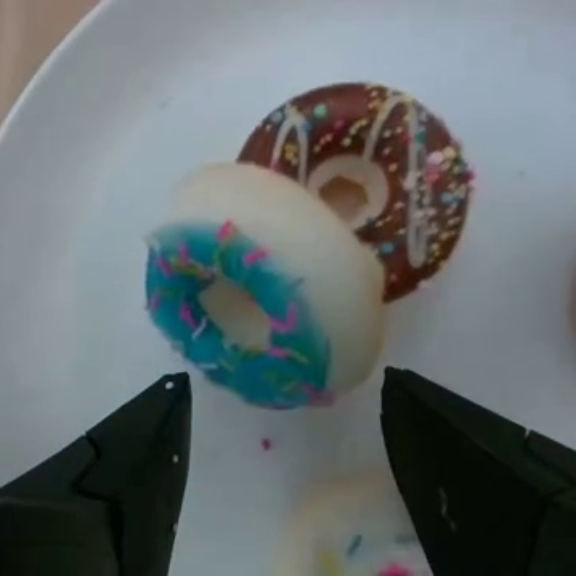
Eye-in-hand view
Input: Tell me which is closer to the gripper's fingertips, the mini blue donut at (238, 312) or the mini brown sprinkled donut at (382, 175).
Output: The mini blue donut
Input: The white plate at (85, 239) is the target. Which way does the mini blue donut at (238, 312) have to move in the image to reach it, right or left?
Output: Left
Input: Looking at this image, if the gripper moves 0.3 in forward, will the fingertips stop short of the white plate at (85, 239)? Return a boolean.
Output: True
